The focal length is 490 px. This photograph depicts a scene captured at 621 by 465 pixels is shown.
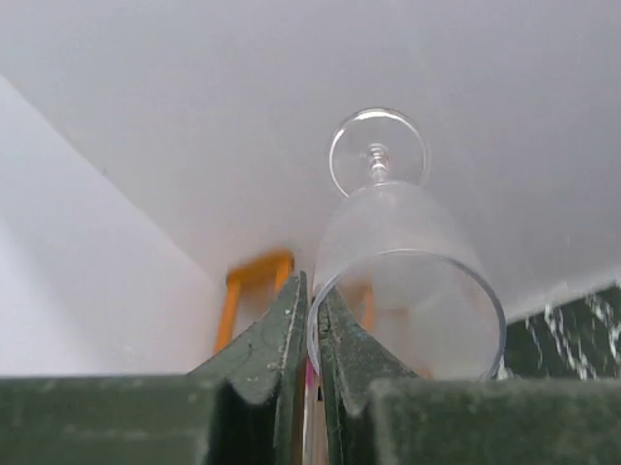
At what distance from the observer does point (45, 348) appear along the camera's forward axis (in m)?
0.434

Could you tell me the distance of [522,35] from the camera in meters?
0.518

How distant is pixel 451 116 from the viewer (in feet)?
1.886

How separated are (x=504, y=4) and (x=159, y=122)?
392 mm

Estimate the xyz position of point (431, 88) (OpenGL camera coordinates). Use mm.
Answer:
(137, 162, -553)

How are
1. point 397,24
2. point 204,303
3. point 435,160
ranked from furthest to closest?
point 204,303, point 435,160, point 397,24

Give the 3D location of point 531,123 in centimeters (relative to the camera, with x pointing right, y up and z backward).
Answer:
(26.3, 13.0, -58.1)

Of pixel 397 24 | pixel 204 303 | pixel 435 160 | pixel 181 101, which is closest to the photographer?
pixel 397 24

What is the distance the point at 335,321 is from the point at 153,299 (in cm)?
51.6

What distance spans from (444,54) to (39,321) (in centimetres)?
48.0

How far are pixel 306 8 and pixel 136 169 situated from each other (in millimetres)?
274

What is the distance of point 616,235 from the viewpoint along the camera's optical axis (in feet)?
2.249

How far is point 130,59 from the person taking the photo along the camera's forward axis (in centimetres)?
51.5

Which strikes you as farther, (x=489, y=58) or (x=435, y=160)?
(x=435, y=160)

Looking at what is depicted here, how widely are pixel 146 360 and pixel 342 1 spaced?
42.6cm

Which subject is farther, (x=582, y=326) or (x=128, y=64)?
(x=582, y=326)

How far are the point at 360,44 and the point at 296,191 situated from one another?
198 mm

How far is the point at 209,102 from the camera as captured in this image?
0.550m

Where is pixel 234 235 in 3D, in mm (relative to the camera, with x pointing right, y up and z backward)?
(-103, -4, -672)

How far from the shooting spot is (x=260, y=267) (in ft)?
2.256

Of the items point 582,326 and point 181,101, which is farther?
point 582,326

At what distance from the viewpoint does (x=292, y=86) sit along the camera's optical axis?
1.784 feet

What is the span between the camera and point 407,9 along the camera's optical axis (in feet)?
1.634
